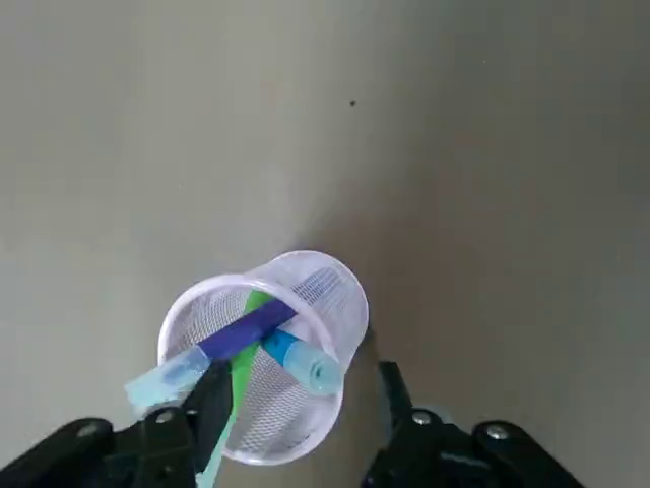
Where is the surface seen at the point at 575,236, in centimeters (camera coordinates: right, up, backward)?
(14.0, 0.7, -21.9)

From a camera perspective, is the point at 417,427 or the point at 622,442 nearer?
the point at 417,427

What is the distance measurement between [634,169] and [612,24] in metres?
0.074

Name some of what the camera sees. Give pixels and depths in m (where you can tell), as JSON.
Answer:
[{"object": "green stick", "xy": [239, 378]}, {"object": "pink cup", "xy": [265, 368], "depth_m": 0.217}, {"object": "purple pen", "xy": [244, 329], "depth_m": 0.205}]

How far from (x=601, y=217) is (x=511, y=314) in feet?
0.239

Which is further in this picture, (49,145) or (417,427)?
(49,145)

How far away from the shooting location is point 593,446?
23.5 centimetres

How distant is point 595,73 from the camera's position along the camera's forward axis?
0.671 ft

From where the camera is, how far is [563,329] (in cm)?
22.9

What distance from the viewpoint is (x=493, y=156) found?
8.81 inches

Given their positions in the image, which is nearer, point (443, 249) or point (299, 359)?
point (299, 359)

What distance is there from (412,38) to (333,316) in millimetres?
164

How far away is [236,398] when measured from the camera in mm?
185

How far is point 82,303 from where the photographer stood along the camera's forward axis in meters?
0.319

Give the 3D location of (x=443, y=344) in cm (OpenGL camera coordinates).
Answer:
(7.4, -6.0, -24.8)

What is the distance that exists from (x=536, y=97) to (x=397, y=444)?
0.203 meters

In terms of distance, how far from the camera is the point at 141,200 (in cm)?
28.9

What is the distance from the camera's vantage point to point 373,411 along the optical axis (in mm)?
268
